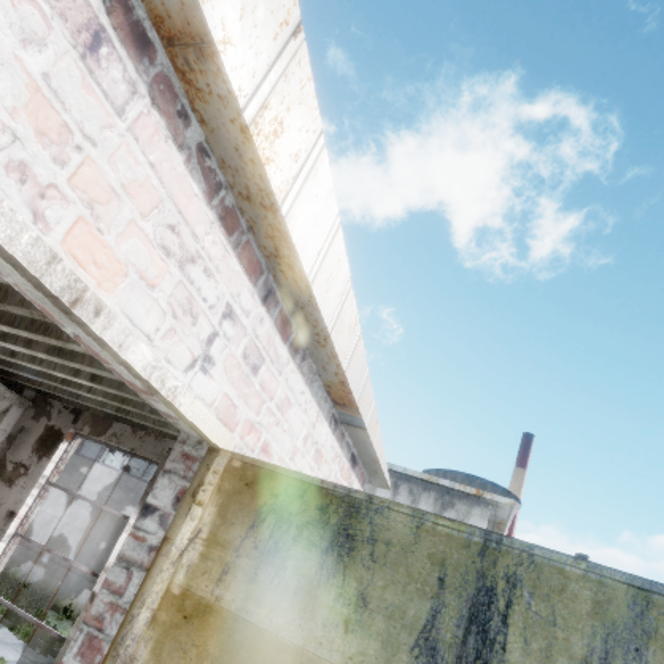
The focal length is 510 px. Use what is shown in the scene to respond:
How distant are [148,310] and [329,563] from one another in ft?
4.65

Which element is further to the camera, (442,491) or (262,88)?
(442,491)

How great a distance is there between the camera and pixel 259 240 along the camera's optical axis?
2852 millimetres

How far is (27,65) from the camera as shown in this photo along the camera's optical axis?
1.53m

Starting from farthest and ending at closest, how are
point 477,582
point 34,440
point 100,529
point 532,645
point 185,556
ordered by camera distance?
point 100,529, point 34,440, point 185,556, point 477,582, point 532,645

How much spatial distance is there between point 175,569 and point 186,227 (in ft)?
5.62

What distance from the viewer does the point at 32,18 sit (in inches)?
60.0

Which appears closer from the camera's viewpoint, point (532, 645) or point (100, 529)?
point (532, 645)

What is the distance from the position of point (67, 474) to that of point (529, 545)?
2033 cm

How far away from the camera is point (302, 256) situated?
2.89m

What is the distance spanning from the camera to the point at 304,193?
9.08 feet

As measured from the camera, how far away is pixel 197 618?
2317mm

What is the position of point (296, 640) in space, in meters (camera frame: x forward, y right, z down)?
(2.14, -0.16, 1.37)

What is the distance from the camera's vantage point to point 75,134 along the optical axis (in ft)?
5.61

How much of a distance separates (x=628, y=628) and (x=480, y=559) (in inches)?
21.5

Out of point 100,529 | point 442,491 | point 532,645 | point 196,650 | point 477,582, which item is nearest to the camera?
point 532,645

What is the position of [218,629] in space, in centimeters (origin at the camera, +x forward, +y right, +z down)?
(226, -54, 140)

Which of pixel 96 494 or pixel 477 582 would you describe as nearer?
pixel 477 582

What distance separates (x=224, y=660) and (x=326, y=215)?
7.86ft

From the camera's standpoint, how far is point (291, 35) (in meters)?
2.39

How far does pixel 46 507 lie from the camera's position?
1792cm

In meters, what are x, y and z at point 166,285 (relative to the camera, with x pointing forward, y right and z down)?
(2.24, -0.75, -0.20)

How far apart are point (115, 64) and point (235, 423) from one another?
1920 millimetres
